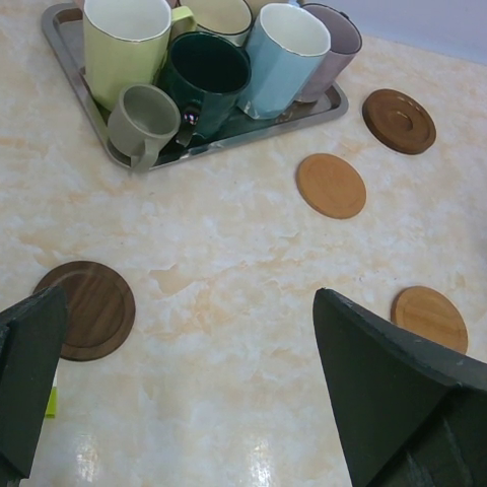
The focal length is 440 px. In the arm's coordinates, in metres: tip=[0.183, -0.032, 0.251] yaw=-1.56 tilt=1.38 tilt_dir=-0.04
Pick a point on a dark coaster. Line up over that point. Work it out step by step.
Dark coaster: pixel (99, 299)
Where the gripper would land: (112, 408)
Gap right in the image ≈ -0.019 m
Gap up in the image ≈ 0.089 m
Image right, in the arm's axes = (cos(yaw), sin(yaw)) = (cos(-1.56), sin(-1.56)) = (0.011, -1.000)
Image up, in the arm's axes = (-sin(yaw), cos(yaw)) = (1.000, 0.011)
Move = gap right × image right + gap up × image up = -0.019 × (0.011, -1.000) + 0.089 × (1.000, 0.011) = (0.089, 0.020) m
Target = tip + move = (0.183, -0.032) + (0.089, 0.020) = (0.272, -0.012) m
Distance to move = √(0.089² + 0.020²) = 0.091 m
Lined up before the move (within 0.02 m)? 0.091 ≥ 0.02, so no
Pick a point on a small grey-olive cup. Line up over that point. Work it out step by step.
Small grey-olive cup: pixel (148, 111)
Where the gripper would land: (112, 408)
Gap right in the image ≈ 0.009 m
Gap up in the image ≈ 0.285 m
Image right, in the arm's axes = (cos(yaw), sin(yaw)) = (cos(-1.56), sin(-1.56)) = (0.011, -1.000)
Image up, in the arm's axes = (-sin(yaw), cos(yaw)) = (1.000, 0.011)
Move = gap right × image right + gap up × image up = 0.009 × (0.011, -1.000) + 0.285 × (1.000, 0.011) = (0.285, -0.006) m
Target = tip + move = (0.183, -0.032) + (0.285, -0.006) = (0.468, -0.038) m
Distance to move = √(0.285² + (-0.006)²) = 0.285 m
Lined up before the move (within 0.02 m)? 0.285 ≥ 0.02, so no
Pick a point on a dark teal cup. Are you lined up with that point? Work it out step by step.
Dark teal cup: pixel (205, 75)
Where the gripper would land: (112, 408)
Gap right in the image ≈ 0.068 m
Gap up in the image ≈ 0.343 m
Image right, in the arm's axes = (cos(yaw), sin(yaw)) = (cos(-1.56), sin(-1.56)) = (0.011, -1.000)
Image up, in the arm's axes = (-sin(yaw), cos(yaw)) = (1.000, 0.011)
Move = gap right × image right + gap up × image up = 0.068 × (0.011, -1.000) + 0.343 × (1.000, 0.011) = (0.344, -0.064) m
Target = tip + move = (0.183, -0.032) + (0.344, -0.064) = (0.527, -0.096) m
Distance to move = √(0.344² + (-0.064)²) = 0.350 m
Lined up (within 0.02 m)? 0.350 ≥ 0.02, so no
